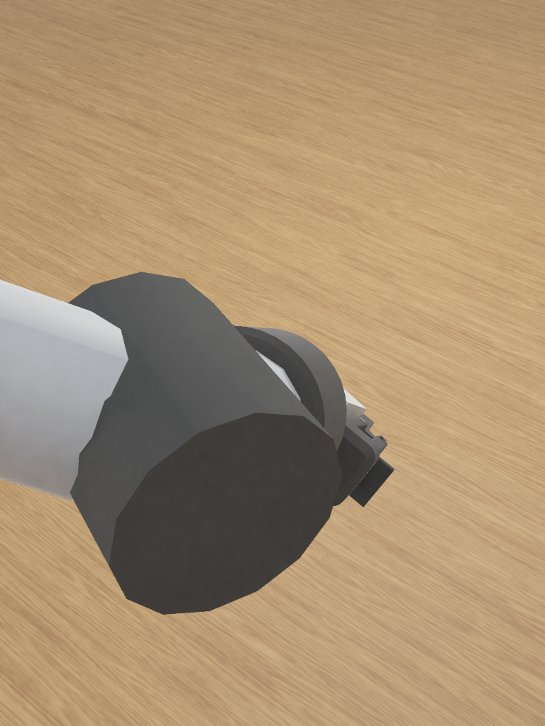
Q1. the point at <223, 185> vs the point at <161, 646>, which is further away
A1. The point at <223, 185>

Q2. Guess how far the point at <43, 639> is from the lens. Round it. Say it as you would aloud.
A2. One hundred sixty-six centimetres

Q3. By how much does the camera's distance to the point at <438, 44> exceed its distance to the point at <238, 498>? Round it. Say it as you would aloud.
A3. Three hundred sixty-three centimetres

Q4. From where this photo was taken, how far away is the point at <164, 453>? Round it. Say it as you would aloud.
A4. Twenty-seven centimetres

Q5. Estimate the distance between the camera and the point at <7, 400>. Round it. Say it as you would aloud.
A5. Twenty-nine centimetres

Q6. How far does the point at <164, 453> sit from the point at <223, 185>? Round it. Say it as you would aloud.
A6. Two hundred seventy-four centimetres

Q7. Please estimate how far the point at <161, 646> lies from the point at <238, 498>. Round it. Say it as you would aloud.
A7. One hundred forty-three centimetres

